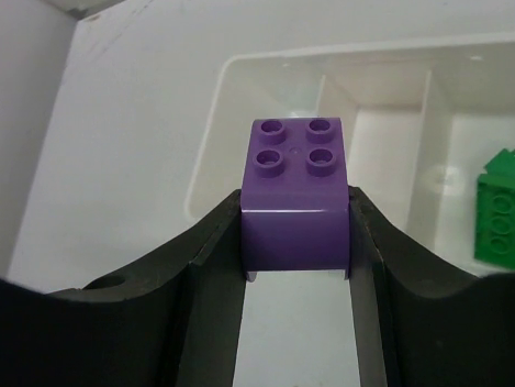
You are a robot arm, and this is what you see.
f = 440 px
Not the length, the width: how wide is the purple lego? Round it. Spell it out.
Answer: three centimetres
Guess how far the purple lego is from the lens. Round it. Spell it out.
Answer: thirteen centimetres
